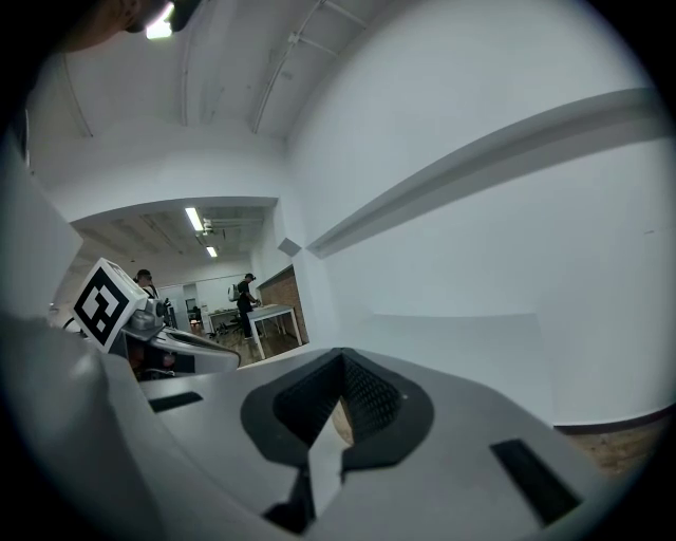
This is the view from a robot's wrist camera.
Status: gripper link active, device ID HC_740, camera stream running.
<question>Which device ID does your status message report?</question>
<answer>HC_740</answer>
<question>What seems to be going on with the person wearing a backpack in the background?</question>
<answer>Standing and working at a table</answer>
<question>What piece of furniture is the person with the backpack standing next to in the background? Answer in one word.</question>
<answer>Table</answer>
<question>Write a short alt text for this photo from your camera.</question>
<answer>A fisheye view over a grey and black gripper in a white-walled room, with people in the background.</answer>
<question>quick check: the spot at (x=258, y=237) or the point located at (x=274, y=312) closer to cam?</question>
<answer>Should be the point located at (x=274, y=312).</answer>
